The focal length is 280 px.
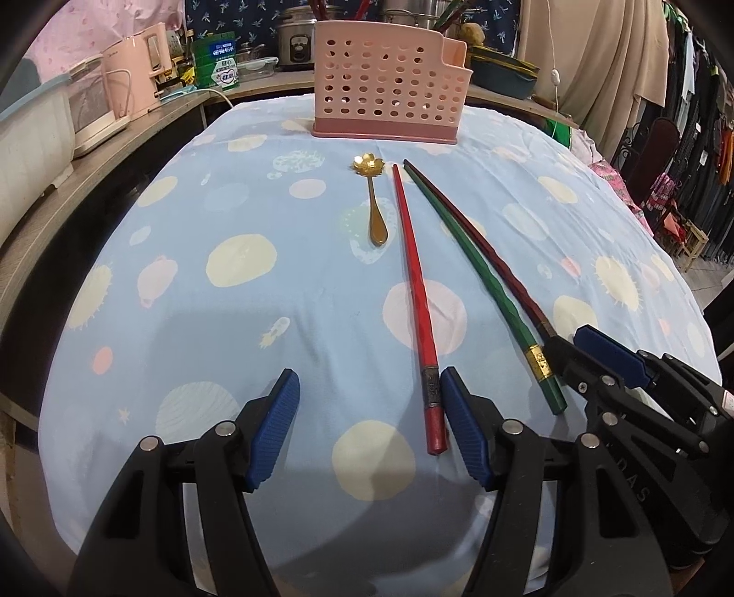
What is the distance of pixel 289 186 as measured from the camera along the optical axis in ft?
0.710

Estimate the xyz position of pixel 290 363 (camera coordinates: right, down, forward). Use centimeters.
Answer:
(-3.6, 3.1, 12.6)

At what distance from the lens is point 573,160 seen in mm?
365

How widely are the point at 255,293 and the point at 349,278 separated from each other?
0.178 ft

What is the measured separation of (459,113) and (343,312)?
30.2 cm

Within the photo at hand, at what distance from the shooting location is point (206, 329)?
0.132m

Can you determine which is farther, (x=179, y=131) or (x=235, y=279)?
(x=179, y=131)

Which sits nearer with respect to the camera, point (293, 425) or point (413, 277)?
point (293, 425)

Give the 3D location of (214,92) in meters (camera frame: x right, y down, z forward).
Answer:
(-0.366, -0.488, 0.463)

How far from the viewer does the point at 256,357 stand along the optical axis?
12.6cm

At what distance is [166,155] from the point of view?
1.549 feet

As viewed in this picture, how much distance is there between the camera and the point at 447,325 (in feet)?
0.471

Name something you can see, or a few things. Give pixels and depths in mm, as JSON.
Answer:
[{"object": "small gold spoon", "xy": [374, 201], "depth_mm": 208}, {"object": "red chopstick", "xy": [415, 294], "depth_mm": 153}]

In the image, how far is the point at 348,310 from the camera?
0.479 ft

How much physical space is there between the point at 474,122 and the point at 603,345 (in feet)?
1.421

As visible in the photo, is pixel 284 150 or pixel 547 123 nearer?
pixel 284 150

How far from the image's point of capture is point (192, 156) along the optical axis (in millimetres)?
264

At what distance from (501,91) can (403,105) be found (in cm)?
67.2
